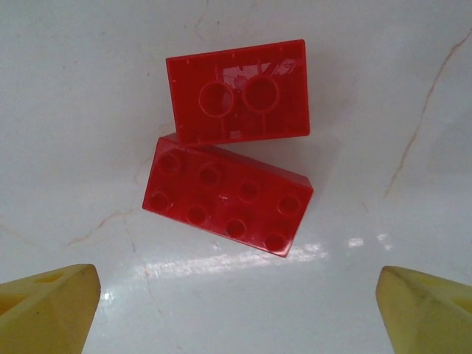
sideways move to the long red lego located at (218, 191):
8 millimeters left
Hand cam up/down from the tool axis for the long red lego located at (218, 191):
up
